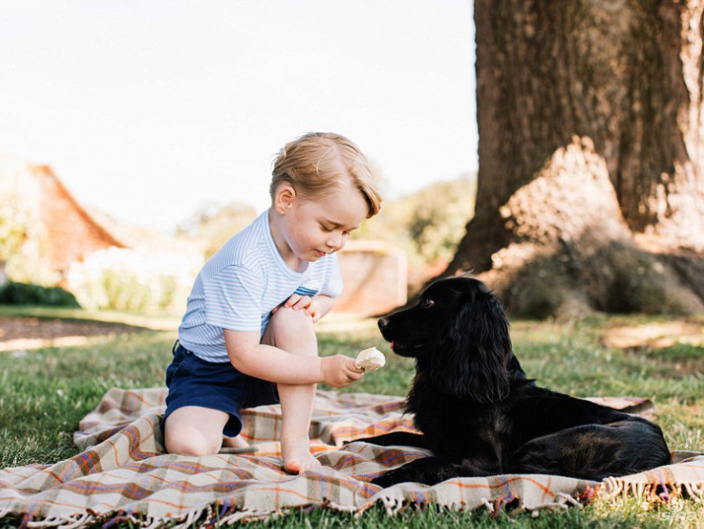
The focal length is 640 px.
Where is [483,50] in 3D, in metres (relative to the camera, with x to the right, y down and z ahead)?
(1.43, -2.31, 6.86)

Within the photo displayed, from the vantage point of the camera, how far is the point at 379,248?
1464 centimetres

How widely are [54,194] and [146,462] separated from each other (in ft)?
66.5

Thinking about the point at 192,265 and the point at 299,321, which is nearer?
the point at 299,321

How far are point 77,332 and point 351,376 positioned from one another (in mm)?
8757

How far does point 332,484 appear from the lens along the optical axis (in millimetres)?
1955

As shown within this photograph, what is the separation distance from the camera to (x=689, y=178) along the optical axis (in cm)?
678

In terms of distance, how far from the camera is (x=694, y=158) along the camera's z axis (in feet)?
22.2

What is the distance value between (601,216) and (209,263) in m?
4.94

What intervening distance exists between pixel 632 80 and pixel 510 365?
5.33 metres

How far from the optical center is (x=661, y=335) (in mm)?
5358

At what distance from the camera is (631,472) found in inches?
82.9

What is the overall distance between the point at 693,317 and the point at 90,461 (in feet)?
17.9

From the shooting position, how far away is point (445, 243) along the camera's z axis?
67.1 ft

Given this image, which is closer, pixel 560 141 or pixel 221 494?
pixel 221 494

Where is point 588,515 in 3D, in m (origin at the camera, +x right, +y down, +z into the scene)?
(0.68, 0.72, 1.80)

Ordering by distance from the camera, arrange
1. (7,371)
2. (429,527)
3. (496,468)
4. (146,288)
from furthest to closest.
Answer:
1. (146,288)
2. (7,371)
3. (496,468)
4. (429,527)

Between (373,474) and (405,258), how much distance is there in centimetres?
1299

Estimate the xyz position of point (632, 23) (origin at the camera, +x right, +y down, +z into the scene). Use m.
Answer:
(2.94, -2.52, 6.61)

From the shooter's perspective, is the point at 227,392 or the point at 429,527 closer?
the point at 429,527

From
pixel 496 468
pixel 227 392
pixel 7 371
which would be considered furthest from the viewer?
pixel 7 371

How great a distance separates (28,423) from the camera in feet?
9.72

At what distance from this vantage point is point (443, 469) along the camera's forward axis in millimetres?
2212
